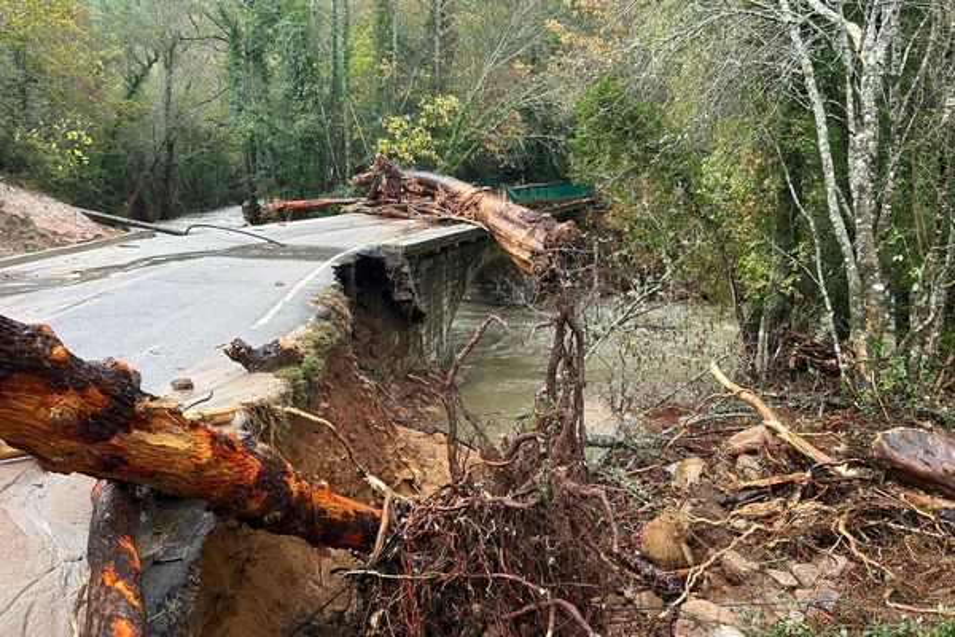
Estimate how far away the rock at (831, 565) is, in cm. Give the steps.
Endpoints: (816, 563), (850, 563)
True size ≈ 28.7 cm
Size in pixels = 850 - 816 = 34 px
Focal length ≈ 730 px
Distance = focal length × true size / size in pixels = 730 × 28.7 / 34 = 616.2 cm
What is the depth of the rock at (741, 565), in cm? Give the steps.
Endpoints: (720, 555), (754, 574)
True size ≈ 32.8 cm
Size in pixels = √((754 - 720)² + (574 - 555)²) = 39 px
Distance = focal length × true size / size in pixels = 730 × 32.8 / 39 = 613.9 cm
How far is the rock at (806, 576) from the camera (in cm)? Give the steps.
Endpoints: (791, 573), (821, 573)
True size ≈ 24.7 cm
Size in pixels = 821 - 791 = 30 px
Distance = focal length × true size / size in pixels = 730 × 24.7 / 30 = 601.0 cm
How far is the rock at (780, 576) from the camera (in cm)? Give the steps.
Endpoints: (771, 568), (795, 587)
True size ≈ 25.1 cm
Size in pixels = √((795 - 771)² + (587 - 568)²) = 31 px
Distance = focal length × true size / size in pixels = 730 × 25.1 / 31 = 591.1 cm
